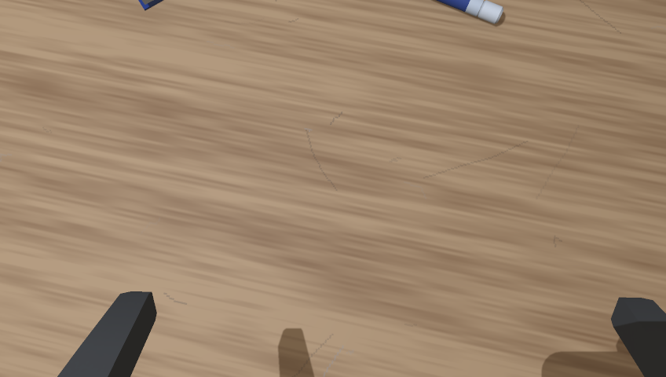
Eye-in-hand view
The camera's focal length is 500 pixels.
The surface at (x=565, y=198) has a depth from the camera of 0.213 meters.
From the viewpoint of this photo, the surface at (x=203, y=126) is 0.224 meters away.
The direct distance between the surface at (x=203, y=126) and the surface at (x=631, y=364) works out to 0.203 meters.
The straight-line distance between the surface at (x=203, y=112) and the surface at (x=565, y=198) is 0.162 meters.
